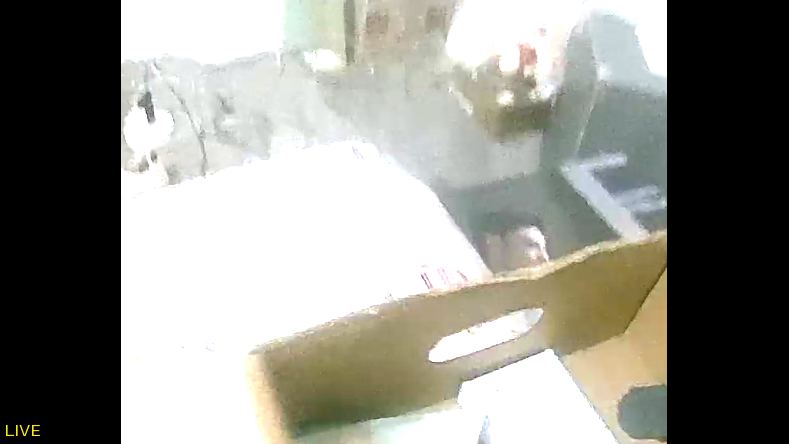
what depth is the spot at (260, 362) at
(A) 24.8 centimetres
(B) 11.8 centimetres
A
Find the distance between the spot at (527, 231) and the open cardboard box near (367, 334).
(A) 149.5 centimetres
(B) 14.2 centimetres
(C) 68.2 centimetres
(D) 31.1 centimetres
D
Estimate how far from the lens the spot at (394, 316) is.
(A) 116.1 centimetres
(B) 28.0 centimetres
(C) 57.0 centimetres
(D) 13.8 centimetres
B
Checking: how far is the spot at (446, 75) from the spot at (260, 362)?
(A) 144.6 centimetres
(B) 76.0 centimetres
A
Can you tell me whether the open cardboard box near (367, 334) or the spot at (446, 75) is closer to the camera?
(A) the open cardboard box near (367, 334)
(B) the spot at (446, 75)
A
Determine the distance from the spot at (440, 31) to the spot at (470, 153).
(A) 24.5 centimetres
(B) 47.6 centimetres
B
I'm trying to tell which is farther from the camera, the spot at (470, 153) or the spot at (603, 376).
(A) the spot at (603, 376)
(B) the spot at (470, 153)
B
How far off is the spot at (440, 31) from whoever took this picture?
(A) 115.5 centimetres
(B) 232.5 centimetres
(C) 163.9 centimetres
C
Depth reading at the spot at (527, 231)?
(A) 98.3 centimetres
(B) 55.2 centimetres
B
